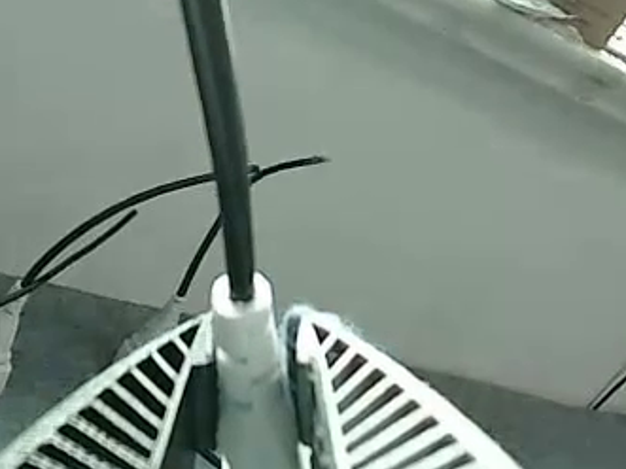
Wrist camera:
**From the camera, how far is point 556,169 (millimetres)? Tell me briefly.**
The camera is separated from point 556,169 by 601 mm.

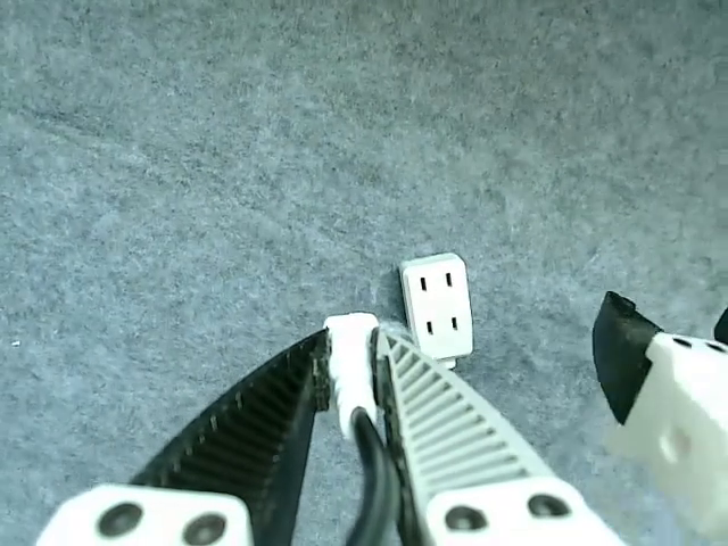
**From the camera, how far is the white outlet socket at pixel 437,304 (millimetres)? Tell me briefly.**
The camera is separated from the white outlet socket at pixel 437,304 by 246 mm.

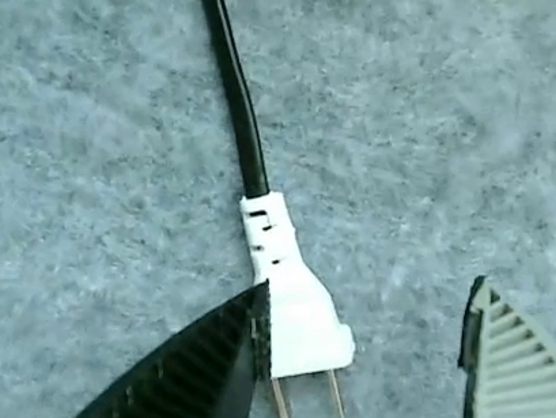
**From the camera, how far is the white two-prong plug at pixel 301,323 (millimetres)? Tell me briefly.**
The camera is separated from the white two-prong plug at pixel 301,323 by 134 mm.

